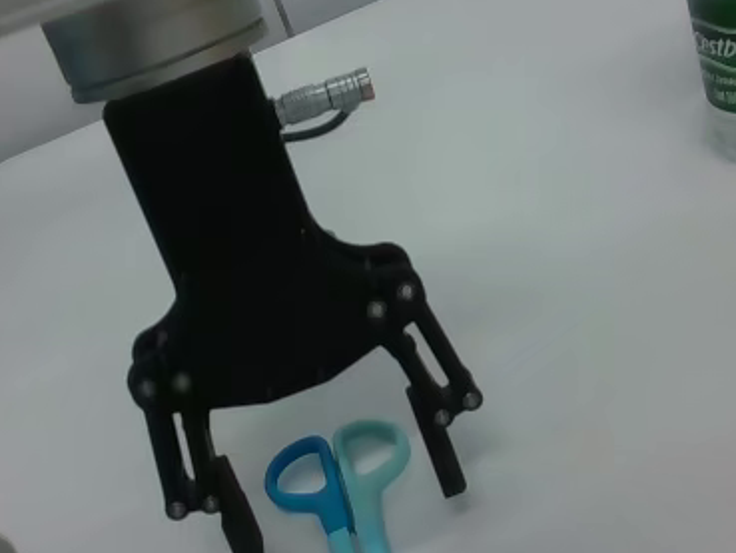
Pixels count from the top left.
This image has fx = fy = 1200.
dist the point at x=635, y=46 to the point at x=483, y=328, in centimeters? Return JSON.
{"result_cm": 25.3}
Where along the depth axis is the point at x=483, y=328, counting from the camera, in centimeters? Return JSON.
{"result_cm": 49.0}
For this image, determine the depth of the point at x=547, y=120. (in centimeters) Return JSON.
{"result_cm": 62.7}
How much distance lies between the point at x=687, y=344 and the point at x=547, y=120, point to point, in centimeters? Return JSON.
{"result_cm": 21.7}
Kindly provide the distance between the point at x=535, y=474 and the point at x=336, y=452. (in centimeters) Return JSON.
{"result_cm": 7.9}
